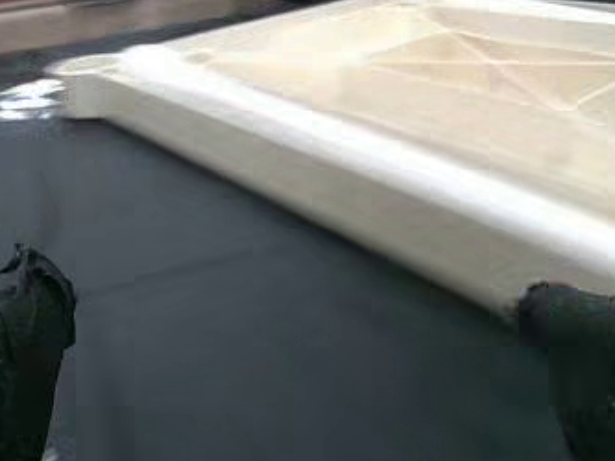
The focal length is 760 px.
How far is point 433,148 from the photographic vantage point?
335 mm

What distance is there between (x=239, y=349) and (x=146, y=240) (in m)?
0.102

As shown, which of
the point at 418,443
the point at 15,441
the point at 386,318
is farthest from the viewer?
the point at 386,318

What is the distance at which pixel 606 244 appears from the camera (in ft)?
0.775

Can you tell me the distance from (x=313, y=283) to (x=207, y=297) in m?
0.044

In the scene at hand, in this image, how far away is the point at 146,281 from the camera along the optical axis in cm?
32.3

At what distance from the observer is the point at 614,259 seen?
22.9 cm

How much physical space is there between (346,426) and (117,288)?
0.426 ft

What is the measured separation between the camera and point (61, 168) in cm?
44.4

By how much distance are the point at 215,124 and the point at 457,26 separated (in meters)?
0.269

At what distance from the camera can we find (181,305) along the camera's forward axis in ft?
0.994

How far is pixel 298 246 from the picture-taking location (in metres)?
0.340

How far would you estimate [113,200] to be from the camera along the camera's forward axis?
398mm

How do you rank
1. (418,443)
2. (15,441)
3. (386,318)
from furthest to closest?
1. (386,318)
2. (418,443)
3. (15,441)

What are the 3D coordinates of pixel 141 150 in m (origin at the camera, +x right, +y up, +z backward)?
(-0.104, 0.050, -0.462)

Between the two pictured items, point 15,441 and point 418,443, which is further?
point 418,443

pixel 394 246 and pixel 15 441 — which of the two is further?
pixel 394 246

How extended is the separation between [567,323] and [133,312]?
229 mm

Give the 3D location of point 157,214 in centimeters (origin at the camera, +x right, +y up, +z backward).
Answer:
(-7.7, 0.8, -38.0)

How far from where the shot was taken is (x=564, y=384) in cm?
9.9

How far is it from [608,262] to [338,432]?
95 millimetres

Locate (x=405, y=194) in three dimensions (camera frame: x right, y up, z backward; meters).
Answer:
(0.040, 0.015, -0.314)

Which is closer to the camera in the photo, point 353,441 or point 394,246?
point 353,441
